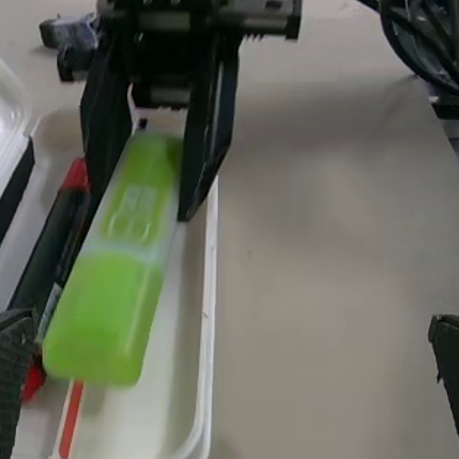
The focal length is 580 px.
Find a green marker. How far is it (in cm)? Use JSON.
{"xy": [95, 342], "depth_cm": 15.3}
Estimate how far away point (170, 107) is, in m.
0.254
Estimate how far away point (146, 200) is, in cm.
19.3
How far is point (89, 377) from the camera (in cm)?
15.7
